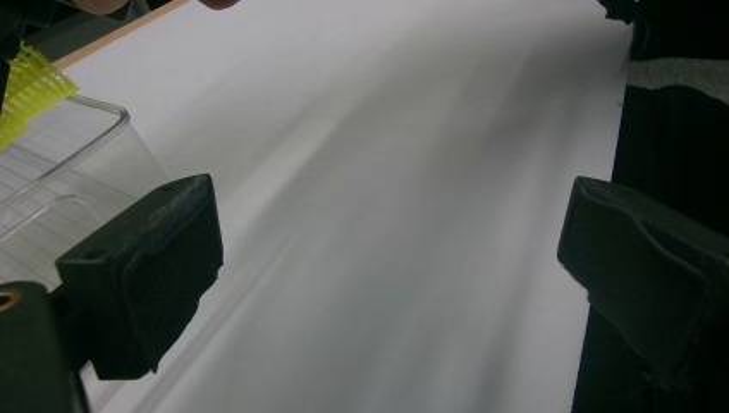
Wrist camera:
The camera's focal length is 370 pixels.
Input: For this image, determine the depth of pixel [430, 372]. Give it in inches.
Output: 5.5 in from the camera.
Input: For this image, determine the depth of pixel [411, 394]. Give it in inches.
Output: 5.4 in from the camera.
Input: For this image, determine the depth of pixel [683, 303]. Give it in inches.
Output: 2.4 in from the camera.
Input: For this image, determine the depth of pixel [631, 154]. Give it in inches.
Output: 8.0 in from the camera.
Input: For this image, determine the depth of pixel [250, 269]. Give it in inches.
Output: 7.3 in from the camera.
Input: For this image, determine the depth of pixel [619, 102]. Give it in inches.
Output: 9.2 in from the camera.
